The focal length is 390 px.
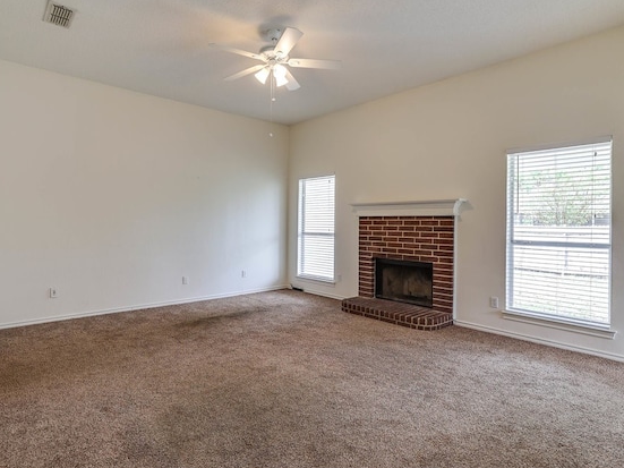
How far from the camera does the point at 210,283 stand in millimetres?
5952

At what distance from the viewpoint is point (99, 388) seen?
272 cm

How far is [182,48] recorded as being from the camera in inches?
151

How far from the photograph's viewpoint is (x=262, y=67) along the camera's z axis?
12.1 feet

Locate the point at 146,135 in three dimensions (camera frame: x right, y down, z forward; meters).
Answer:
(-2.25, -1.34, 5.24)

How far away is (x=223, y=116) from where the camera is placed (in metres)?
6.06

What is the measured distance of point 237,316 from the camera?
4.86 meters

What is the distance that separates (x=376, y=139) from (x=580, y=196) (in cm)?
260

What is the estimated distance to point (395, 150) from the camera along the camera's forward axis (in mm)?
5316

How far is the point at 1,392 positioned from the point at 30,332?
1.65 meters

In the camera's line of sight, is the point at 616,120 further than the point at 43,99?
No

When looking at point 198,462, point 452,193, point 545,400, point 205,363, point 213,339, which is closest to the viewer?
point 198,462

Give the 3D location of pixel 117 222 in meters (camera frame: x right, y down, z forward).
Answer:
(-2.53, -0.15, 4.98)

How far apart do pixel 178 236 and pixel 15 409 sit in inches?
133

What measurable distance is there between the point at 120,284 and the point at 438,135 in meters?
4.47

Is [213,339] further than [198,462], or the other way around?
[213,339]

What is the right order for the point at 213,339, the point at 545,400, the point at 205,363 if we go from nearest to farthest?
the point at 545,400 < the point at 205,363 < the point at 213,339

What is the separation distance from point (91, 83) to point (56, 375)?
353 centimetres

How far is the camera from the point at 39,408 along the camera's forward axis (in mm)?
2405

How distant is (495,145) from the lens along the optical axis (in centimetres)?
431

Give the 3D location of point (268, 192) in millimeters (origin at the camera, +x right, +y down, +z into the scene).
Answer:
(-747, -722, 6722)

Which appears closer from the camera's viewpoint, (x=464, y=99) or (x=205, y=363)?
(x=205, y=363)

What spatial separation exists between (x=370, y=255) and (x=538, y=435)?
11.4 ft
